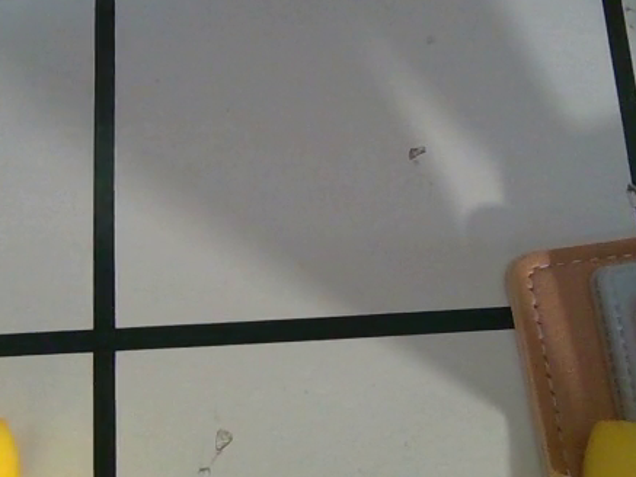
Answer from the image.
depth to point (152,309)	10.1 centimetres
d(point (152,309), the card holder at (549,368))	7.0 centimetres
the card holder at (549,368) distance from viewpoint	10.0 centimetres
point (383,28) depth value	11.2 centimetres
